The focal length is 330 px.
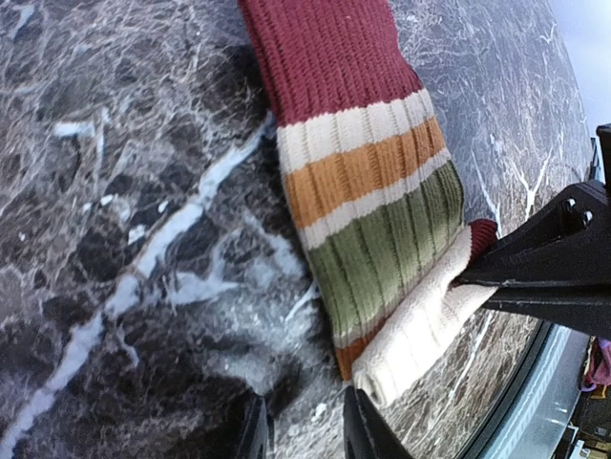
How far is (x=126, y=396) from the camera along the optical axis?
7.6 centimetres

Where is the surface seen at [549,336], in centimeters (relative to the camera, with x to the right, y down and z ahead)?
(26.3, 11.0, 26.1)

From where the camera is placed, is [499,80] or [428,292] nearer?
[428,292]

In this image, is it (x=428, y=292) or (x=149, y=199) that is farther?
(x=428, y=292)

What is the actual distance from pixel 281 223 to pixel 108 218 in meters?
0.050

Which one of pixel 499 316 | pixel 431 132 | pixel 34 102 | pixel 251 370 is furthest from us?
pixel 499 316

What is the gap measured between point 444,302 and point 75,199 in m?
0.127

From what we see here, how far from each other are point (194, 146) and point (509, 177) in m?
0.196

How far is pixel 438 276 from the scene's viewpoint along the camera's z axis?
117mm

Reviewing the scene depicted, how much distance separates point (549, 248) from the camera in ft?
0.320

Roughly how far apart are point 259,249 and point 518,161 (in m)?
0.205

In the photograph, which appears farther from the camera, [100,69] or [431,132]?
[431,132]

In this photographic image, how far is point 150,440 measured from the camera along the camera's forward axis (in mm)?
78

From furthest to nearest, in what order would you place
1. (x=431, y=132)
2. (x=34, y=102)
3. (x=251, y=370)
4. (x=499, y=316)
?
(x=499, y=316) → (x=431, y=132) → (x=251, y=370) → (x=34, y=102)

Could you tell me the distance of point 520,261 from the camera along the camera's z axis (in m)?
0.106

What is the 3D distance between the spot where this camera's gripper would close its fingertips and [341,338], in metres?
0.024

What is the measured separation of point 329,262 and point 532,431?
1.274 ft

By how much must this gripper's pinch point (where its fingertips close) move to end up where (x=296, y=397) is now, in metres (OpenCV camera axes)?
(-0.002, 0.006, 0.014)

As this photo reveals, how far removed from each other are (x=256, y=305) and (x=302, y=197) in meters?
0.035

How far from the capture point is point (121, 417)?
0.075 metres

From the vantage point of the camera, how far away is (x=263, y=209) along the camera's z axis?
0.097 m

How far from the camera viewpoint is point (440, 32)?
5.77 inches

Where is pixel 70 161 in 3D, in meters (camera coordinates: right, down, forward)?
(-0.058, -0.018, 0.068)

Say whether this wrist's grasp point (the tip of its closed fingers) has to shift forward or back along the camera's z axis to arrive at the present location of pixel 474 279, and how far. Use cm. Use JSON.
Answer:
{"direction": "forward", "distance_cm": 2.9}

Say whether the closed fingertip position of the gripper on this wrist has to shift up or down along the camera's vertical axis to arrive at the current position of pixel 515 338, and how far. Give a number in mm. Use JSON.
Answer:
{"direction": "down", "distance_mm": 31}

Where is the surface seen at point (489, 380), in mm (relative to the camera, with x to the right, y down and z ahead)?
(133, 103, 184)

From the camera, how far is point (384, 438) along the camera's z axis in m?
0.060
